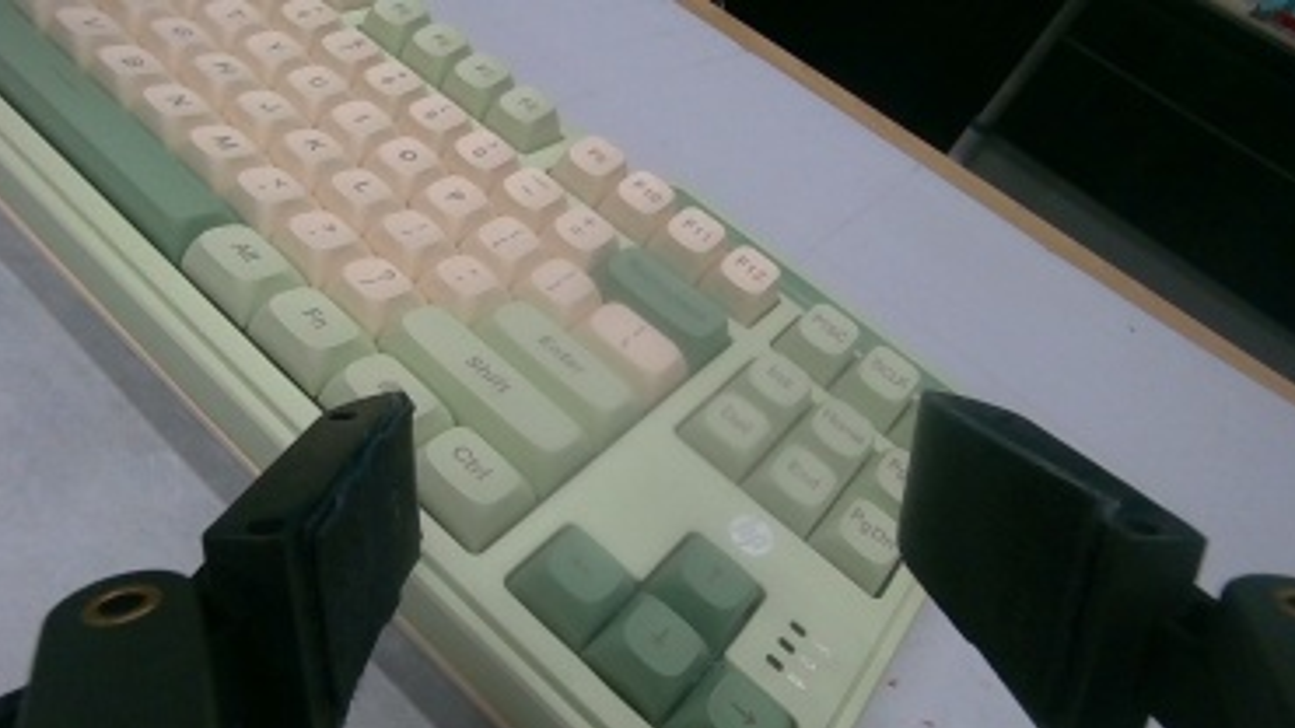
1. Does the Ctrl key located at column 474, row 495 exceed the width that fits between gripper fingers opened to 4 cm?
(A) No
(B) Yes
A
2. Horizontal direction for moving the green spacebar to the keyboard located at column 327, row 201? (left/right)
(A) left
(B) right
B
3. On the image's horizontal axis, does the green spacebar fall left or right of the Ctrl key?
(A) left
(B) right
A
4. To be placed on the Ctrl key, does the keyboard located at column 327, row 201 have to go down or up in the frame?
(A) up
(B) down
B
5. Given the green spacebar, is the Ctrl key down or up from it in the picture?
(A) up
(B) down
B
